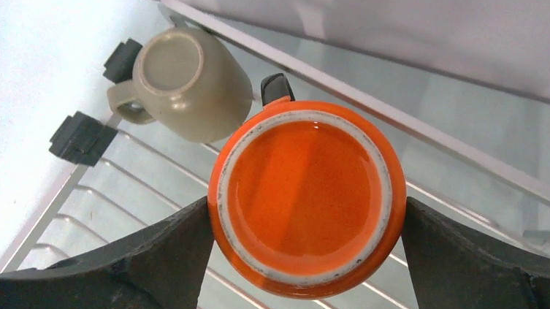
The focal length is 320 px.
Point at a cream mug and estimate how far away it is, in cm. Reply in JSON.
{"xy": [186, 91], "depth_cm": 17.5}
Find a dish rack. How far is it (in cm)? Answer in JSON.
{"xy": [147, 177], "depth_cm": 27.2}
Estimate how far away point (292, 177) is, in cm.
12.7
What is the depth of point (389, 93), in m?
0.269
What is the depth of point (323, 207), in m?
0.125
